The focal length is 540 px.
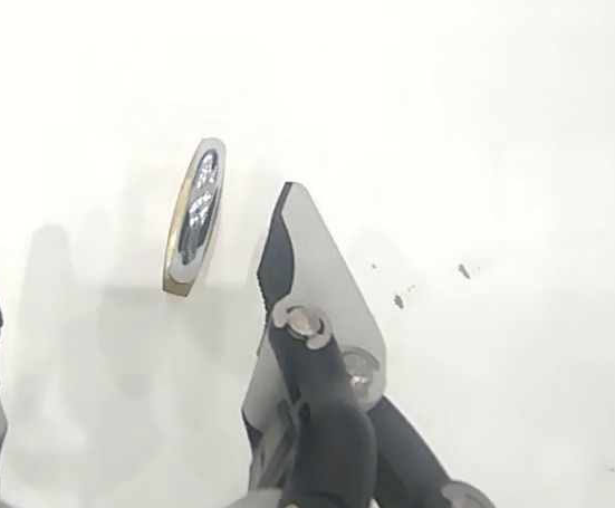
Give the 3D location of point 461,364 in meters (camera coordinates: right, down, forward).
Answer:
(0.047, 0.035, 0.197)

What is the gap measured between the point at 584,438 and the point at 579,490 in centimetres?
1.6

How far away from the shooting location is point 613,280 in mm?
210

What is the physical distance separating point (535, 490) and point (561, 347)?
45 mm

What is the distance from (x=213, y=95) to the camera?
18.6 cm

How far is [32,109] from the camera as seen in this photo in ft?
0.560

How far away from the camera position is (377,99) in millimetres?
198

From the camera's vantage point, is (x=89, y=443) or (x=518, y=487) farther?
(x=518, y=487)

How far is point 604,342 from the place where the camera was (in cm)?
20.8

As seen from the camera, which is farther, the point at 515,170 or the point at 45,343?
the point at 515,170

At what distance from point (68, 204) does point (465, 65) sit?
0.484ft

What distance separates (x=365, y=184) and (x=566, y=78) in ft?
0.264

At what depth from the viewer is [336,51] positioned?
0.644 ft

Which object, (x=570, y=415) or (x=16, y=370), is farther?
(x=570, y=415)

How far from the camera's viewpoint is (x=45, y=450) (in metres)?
0.166

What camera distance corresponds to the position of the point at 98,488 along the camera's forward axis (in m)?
0.169

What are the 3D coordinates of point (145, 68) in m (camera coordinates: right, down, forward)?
(-0.055, -0.066, 0.181)
